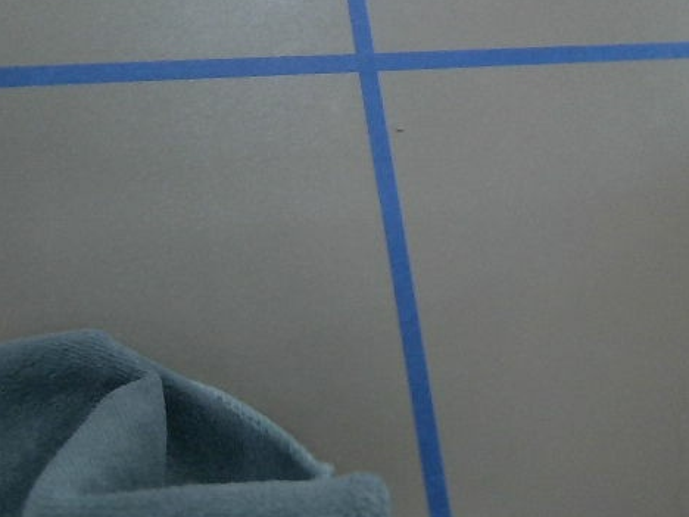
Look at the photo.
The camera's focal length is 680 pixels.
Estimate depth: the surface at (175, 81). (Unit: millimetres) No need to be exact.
322 mm
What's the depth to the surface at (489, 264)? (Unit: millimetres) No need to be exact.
338 mm
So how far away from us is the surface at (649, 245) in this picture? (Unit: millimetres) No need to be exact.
360 mm
